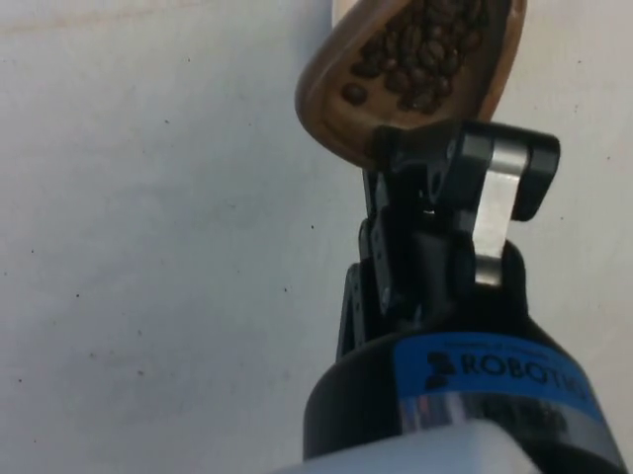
Input: How far is point <571, 188> from me, looking through this camera?
Output: 18.9 inches
Input: Range to point <244, 406>?
Output: 21.7 inches
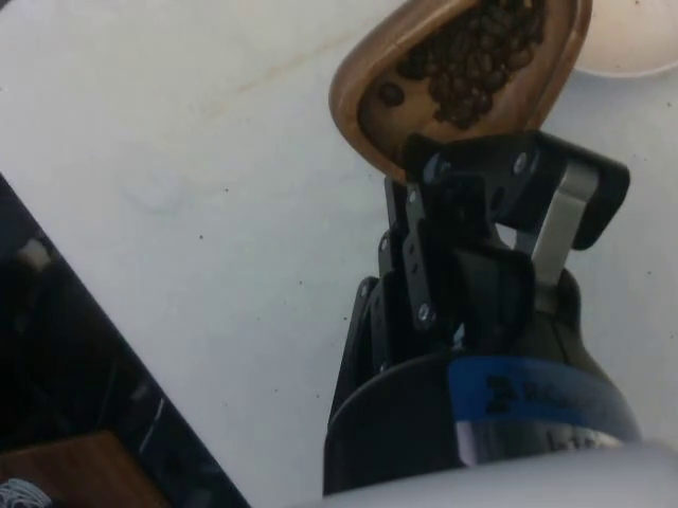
Input: How far is point <113, 247> from me, looking through this camera?
Output: 24.0 inches
Input: Range to point <287, 78>?
Output: 18.1 inches
